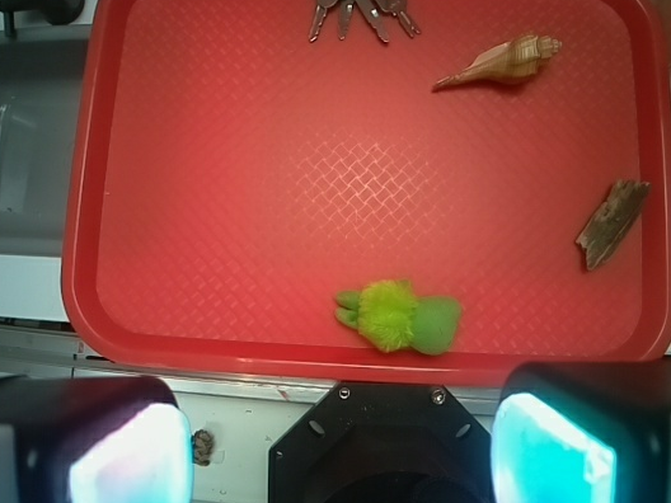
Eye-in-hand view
Prompt: Distance of the surface at x=433, y=372 from the lens?
Response: about 26.3 cm

Prompt: Please compute the straight-line distance between the surface at x=628, y=295 and the surface at x=496, y=130.
Response: about 14.6 cm

Prompt: the camera and the surface at x=381, y=372 less than 20 cm apart?
Response: no

